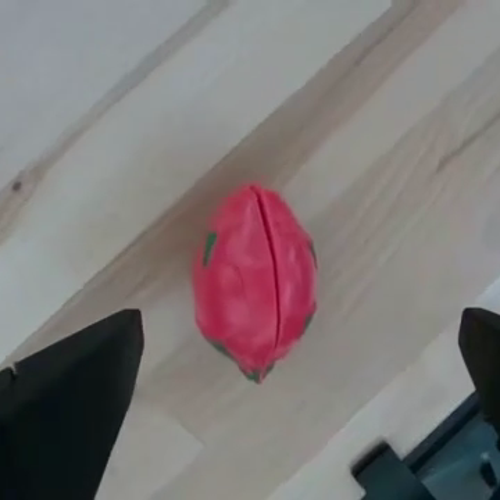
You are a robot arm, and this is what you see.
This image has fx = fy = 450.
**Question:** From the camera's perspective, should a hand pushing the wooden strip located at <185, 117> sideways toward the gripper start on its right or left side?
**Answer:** left

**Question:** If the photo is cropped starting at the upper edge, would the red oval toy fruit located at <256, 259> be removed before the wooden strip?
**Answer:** no

